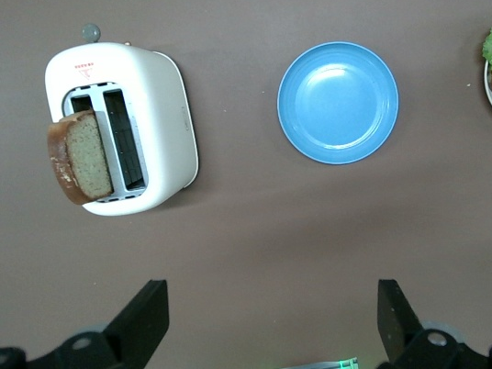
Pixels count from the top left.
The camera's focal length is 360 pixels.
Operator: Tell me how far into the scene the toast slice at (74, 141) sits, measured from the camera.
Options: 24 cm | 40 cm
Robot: 40 cm
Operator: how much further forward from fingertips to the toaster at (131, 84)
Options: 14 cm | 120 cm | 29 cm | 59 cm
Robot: 29 cm
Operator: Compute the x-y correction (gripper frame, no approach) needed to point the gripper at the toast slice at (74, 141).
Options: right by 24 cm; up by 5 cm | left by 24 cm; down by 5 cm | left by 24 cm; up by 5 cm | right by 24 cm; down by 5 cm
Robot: left by 24 cm; up by 5 cm
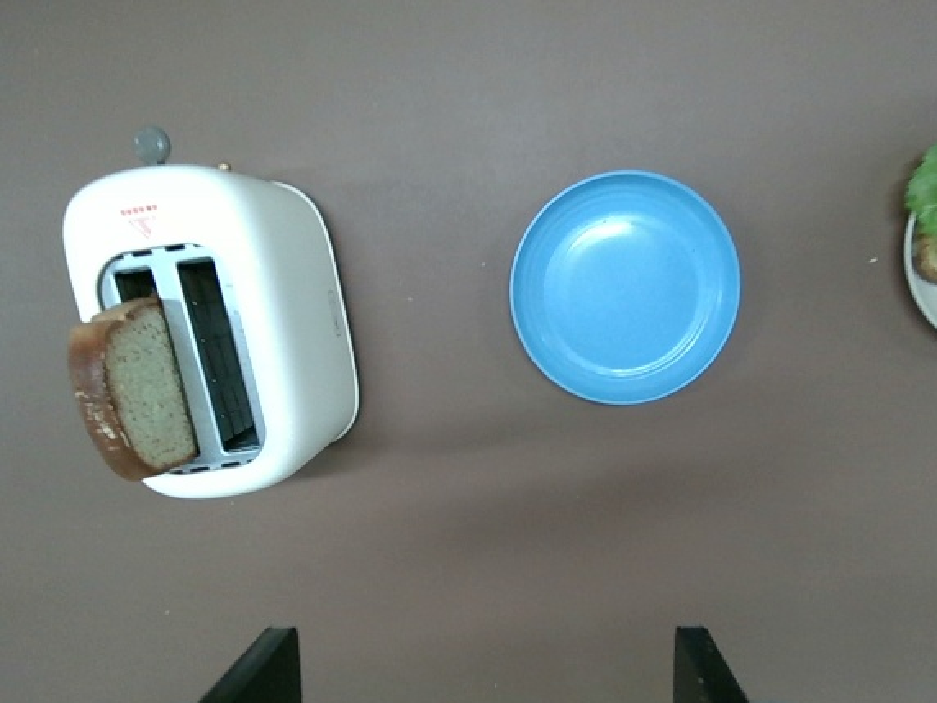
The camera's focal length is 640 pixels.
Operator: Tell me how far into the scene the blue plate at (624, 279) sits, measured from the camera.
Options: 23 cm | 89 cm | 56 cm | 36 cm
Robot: 56 cm
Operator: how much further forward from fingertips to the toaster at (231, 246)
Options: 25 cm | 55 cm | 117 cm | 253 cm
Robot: 25 cm
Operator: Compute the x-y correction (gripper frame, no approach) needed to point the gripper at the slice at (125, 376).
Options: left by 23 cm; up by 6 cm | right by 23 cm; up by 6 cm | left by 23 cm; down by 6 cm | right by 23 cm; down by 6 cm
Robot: left by 23 cm; up by 6 cm
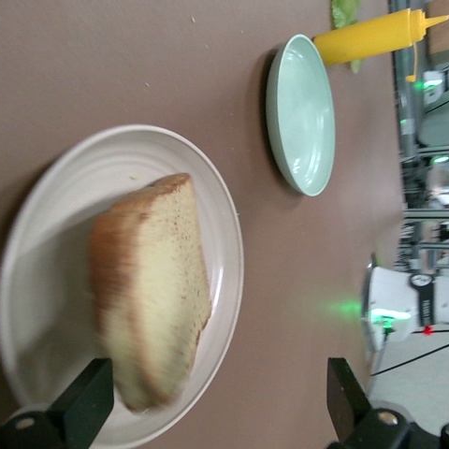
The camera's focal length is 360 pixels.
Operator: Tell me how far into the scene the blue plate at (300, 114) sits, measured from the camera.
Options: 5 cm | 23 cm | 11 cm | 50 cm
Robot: 50 cm
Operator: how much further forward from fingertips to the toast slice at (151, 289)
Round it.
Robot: 2 cm.
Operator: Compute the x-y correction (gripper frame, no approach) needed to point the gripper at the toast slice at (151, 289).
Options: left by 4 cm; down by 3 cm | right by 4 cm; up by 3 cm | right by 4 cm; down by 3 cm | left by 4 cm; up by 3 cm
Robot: left by 4 cm; up by 3 cm
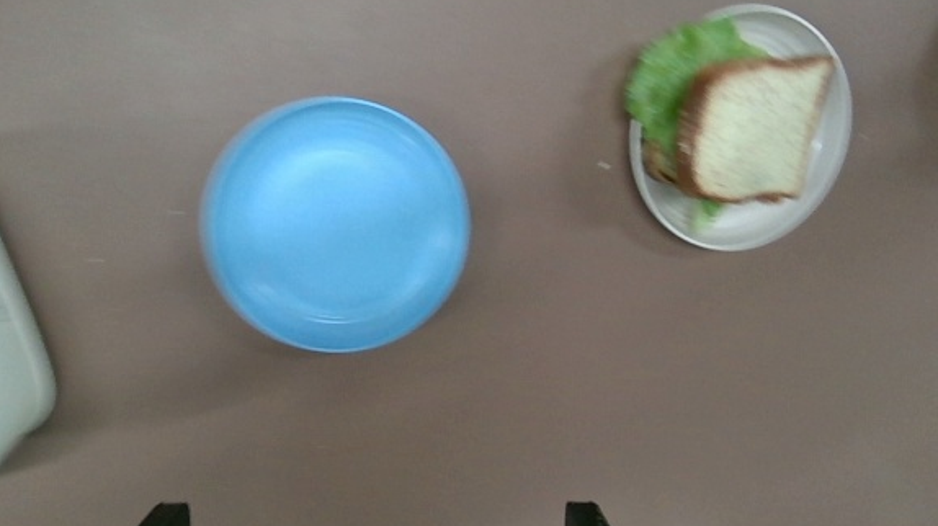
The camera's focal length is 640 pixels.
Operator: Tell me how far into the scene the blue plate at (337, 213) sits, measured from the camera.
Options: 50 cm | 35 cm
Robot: 50 cm
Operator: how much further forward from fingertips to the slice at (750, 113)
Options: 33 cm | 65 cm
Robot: 33 cm
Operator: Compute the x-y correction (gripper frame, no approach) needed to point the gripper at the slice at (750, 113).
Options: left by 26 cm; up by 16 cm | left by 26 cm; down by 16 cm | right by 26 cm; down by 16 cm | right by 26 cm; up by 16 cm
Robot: right by 26 cm; up by 16 cm
